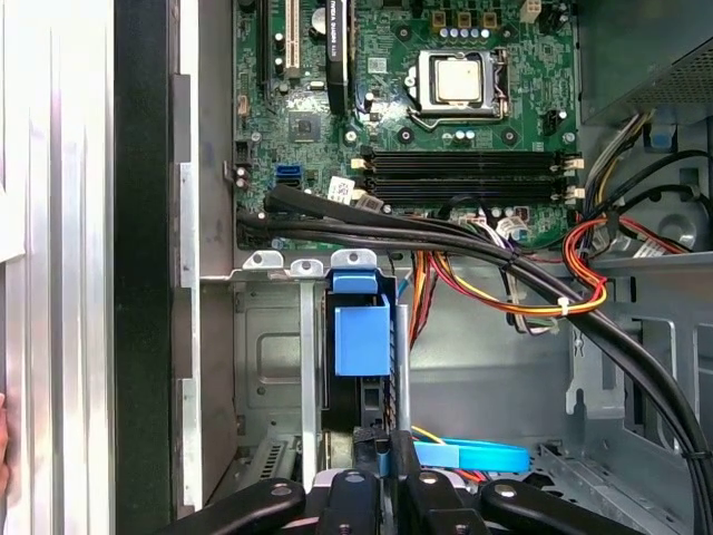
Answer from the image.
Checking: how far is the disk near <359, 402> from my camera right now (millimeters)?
~170 millimeters.
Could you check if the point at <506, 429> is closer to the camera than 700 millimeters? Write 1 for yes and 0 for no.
1
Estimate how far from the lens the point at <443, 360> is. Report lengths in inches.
~12.8 inches.
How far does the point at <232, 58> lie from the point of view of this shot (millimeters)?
~310 millimeters.
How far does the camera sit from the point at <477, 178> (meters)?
~0.308 meters.
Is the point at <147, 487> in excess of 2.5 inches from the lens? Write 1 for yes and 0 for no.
1
